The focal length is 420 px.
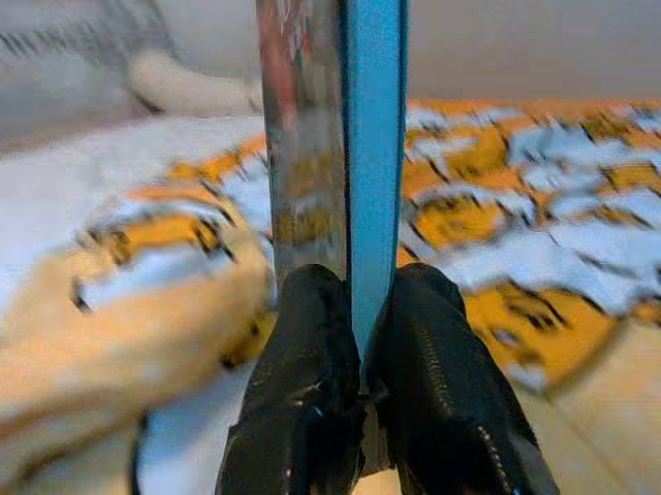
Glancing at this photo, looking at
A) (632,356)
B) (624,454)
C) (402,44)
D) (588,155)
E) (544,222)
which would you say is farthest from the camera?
(588,155)

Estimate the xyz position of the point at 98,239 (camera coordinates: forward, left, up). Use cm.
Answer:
(41.1, 22.4, 0.5)

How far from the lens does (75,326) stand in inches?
11.09

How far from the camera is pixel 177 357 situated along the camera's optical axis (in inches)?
10.22

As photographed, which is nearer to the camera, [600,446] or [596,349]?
[600,446]

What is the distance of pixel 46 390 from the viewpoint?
231 mm

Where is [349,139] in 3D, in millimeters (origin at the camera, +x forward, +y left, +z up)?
(71, -4, 18)

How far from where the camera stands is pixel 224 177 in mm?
733

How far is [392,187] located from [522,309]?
0.291 m

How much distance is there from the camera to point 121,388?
24.1 cm

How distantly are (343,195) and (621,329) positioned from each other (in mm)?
305

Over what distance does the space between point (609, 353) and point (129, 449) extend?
0.311 metres

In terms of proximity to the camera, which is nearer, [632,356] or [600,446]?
[600,446]

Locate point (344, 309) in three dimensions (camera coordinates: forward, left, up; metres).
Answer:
(0.076, -0.003, -0.012)

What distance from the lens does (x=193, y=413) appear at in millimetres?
272

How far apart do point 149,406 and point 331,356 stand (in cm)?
23.2

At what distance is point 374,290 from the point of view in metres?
0.078

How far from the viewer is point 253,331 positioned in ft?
1.056

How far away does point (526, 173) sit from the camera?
604mm

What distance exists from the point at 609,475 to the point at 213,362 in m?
0.226

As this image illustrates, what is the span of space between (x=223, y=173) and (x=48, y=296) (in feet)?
1.477

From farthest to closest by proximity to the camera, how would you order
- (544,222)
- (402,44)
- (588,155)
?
(588,155)
(544,222)
(402,44)
